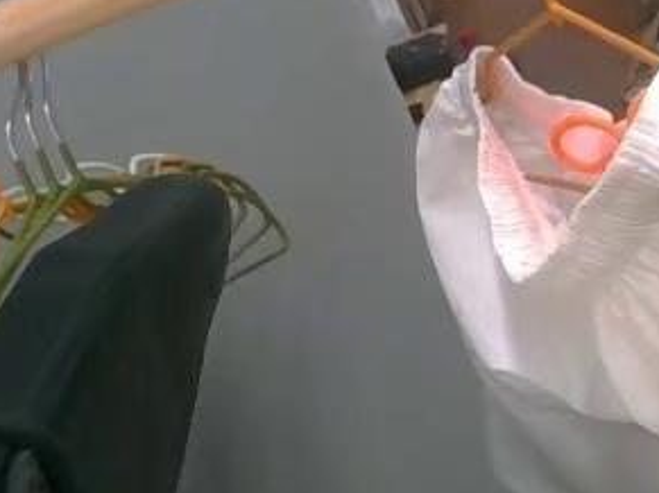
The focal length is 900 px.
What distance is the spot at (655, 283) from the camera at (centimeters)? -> 30.4 centimeters
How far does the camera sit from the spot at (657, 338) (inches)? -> 12.4 inches
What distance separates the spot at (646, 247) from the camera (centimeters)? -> 29.5 centimeters
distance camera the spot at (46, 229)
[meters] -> 0.438 meters
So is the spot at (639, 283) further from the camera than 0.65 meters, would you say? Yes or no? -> No
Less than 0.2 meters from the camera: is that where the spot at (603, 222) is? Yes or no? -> No
